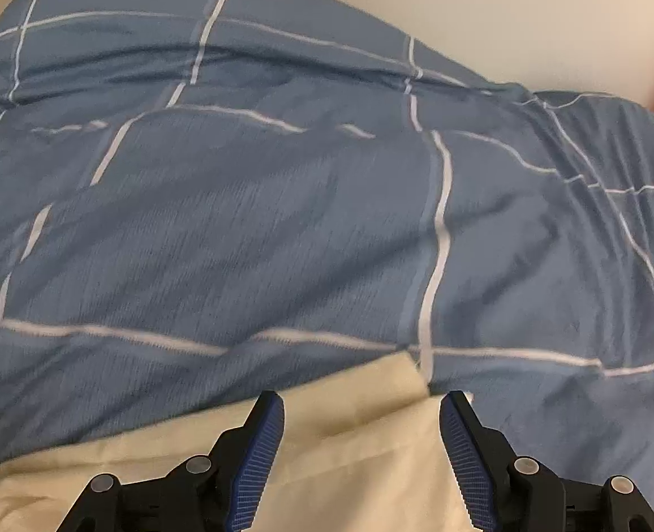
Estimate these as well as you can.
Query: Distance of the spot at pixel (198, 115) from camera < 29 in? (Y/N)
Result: Y
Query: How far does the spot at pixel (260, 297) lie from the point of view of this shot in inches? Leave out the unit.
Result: 8.3
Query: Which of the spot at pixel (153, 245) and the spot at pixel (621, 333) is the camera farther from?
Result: spot at pixel (621, 333)
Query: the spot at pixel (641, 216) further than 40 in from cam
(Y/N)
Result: N
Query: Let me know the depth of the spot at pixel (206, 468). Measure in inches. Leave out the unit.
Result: 2.8
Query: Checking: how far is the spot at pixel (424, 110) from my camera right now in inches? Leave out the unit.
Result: 18.6
